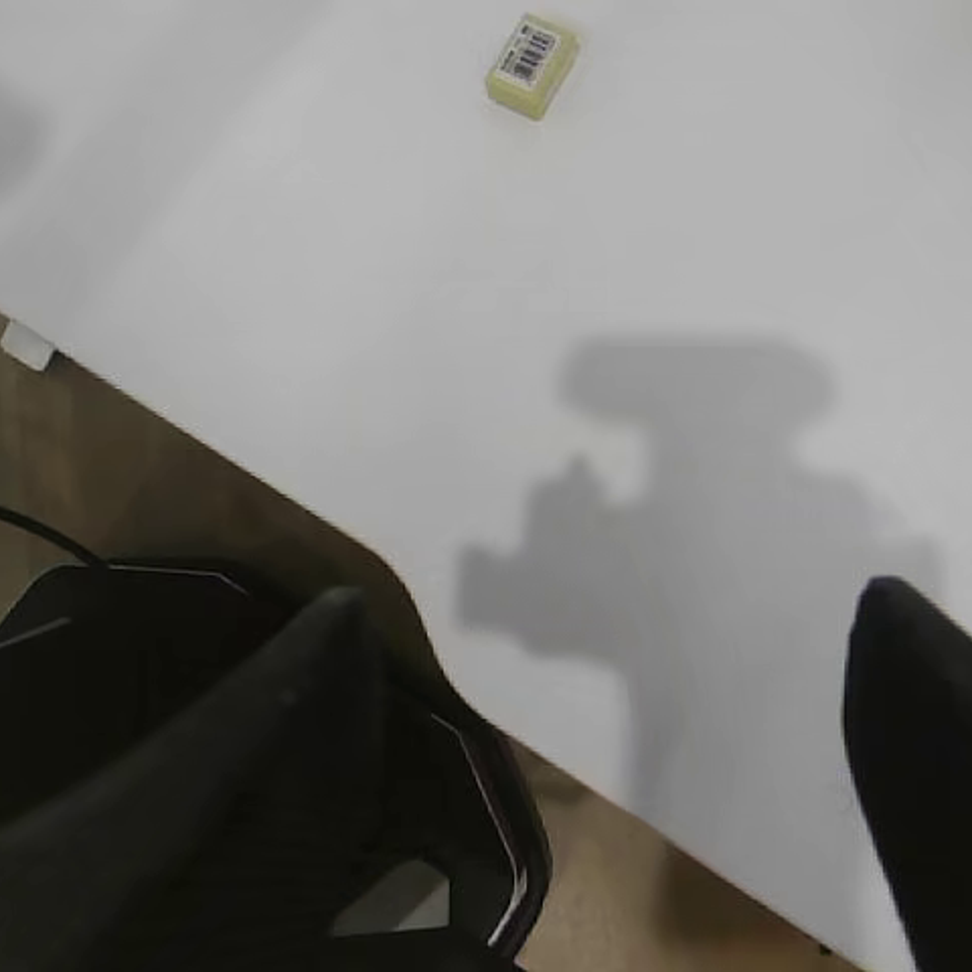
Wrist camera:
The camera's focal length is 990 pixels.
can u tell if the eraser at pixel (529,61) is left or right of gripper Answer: The eraser at pixel (529,61)? left.
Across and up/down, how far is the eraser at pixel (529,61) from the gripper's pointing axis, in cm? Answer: Go 2.6 centimetres left and 5.2 centimetres up.
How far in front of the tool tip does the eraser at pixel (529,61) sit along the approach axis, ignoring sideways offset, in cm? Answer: 27.5 centimetres from the fingertips.
